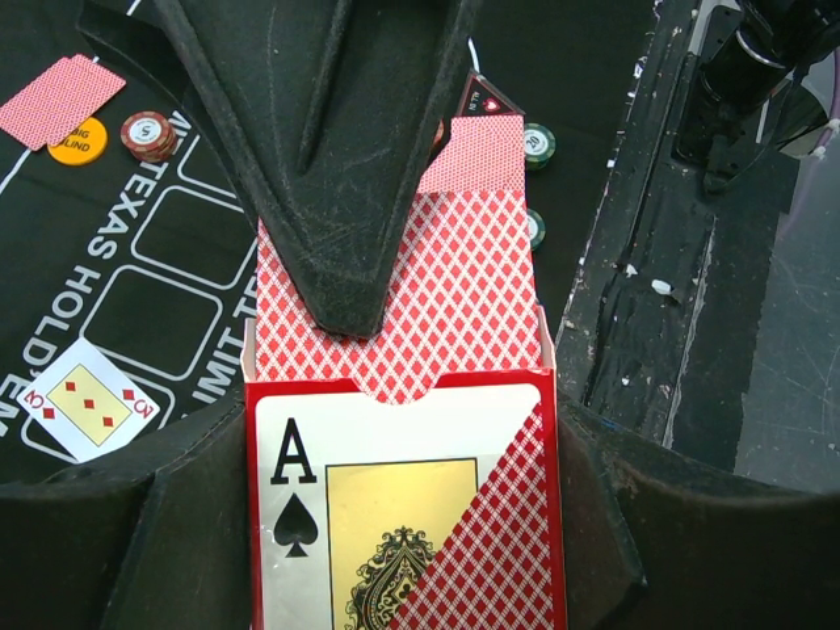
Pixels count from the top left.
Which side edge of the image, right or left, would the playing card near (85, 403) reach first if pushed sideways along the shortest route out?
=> left
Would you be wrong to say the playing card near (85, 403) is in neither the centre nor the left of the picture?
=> yes
